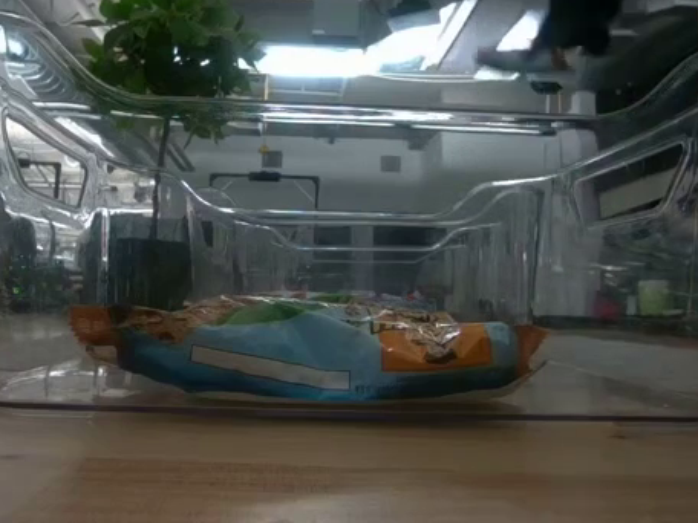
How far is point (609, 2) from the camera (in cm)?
52.4
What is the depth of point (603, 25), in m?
0.58
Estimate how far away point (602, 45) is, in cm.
57.8
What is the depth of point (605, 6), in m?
0.54
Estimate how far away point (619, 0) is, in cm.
52.1
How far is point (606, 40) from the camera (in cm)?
57.3
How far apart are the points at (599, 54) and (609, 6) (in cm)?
6.9
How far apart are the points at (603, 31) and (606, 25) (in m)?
0.007
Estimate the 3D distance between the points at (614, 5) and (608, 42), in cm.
6.0
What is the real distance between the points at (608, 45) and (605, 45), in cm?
0.9
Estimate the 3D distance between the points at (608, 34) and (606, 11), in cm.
3.7
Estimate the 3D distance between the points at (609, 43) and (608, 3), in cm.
5.7
